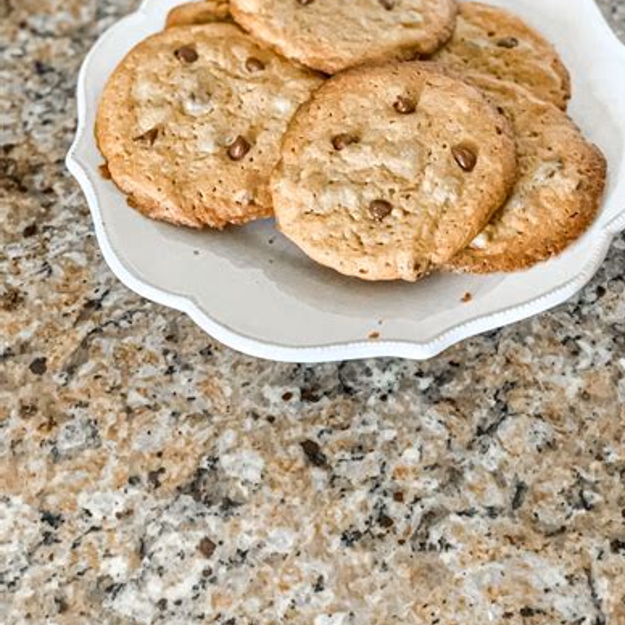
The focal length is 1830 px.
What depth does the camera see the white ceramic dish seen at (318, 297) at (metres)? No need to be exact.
Somewhere near 0.65 metres.
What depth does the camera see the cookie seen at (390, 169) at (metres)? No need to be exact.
Somewhere near 0.67 metres.
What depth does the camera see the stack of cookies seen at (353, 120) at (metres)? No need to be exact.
Somewhere near 0.68 metres.
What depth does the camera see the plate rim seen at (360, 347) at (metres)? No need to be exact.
Somewhere near 0.63 metres.
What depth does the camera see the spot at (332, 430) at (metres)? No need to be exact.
Somewhere near 0.65 metres.
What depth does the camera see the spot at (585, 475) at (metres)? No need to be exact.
Somewhere near 0.64 metres.
